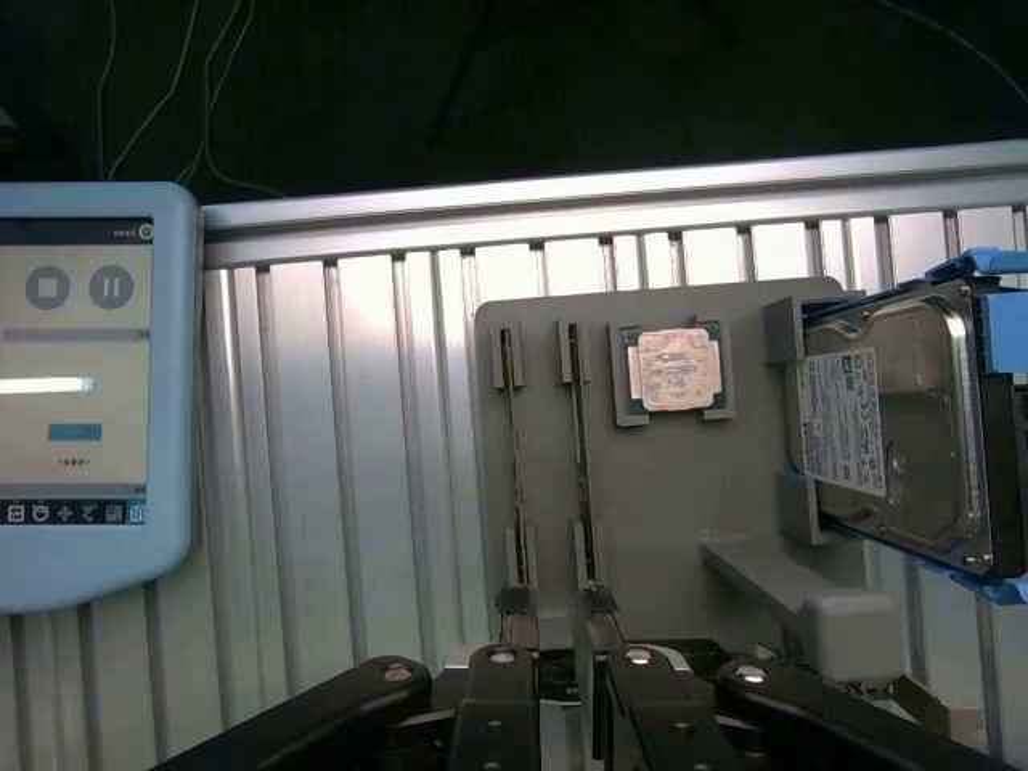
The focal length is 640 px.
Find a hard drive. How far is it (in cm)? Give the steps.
Location: (908, 442)
Endpoints: (905, 287), (909, 549)
Apparent span = √((909 - 905)² + (549 - 287)²) = 262 px
Actual span ≈ 10.2 cm
Depth = focal length × actual span / apparent span = 640 × 10.2 / 262 = 24.9 cm
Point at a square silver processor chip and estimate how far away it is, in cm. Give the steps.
Location: (680, 360)
Endpoints: (672, 329), (678, 411)
Apparent span = √((678 - 672)² + (411 - 329)²) = 82 px
Actual span ≈ 4.4 cm
Depth = focal length × actual span / apparent span = 640 × 4.4 / 82 = 34.3 cm
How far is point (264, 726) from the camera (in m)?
0.082
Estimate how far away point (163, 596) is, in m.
0.364
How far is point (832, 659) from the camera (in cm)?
21.5
